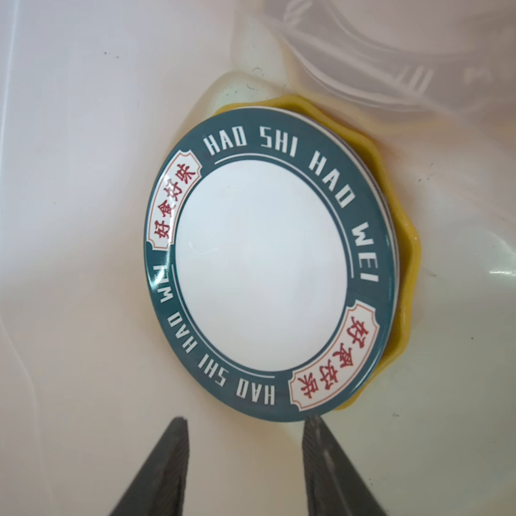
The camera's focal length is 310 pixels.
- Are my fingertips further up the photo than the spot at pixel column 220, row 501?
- Yes.
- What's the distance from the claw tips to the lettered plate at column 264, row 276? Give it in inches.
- 4.8 in.
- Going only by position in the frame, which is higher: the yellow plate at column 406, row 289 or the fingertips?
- The yellow plate at column 406, row 289.
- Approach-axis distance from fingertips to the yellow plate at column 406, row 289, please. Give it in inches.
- 2.8 in.
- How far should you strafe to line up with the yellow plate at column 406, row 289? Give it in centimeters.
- 8.4 cm right.
